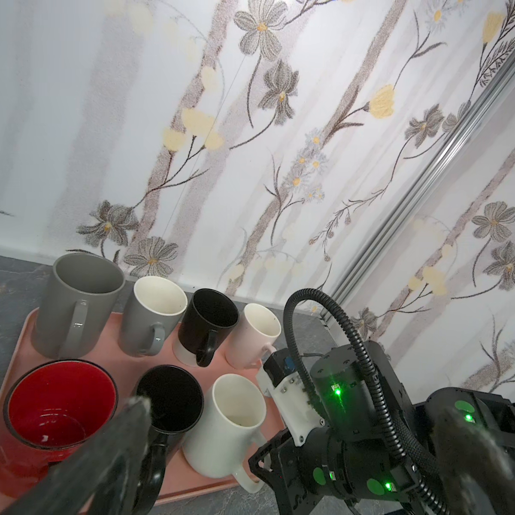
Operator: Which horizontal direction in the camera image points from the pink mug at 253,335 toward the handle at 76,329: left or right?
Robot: left
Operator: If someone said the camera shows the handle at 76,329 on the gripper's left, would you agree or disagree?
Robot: agree
